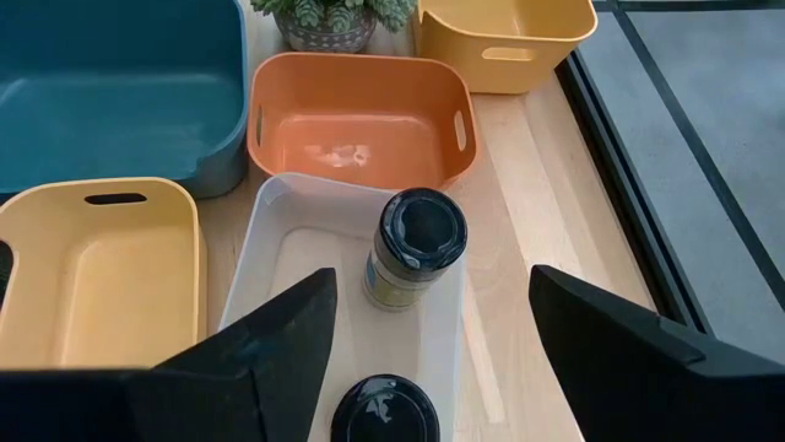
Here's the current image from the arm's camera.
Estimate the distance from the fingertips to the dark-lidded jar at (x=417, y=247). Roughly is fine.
roughly 8 cm
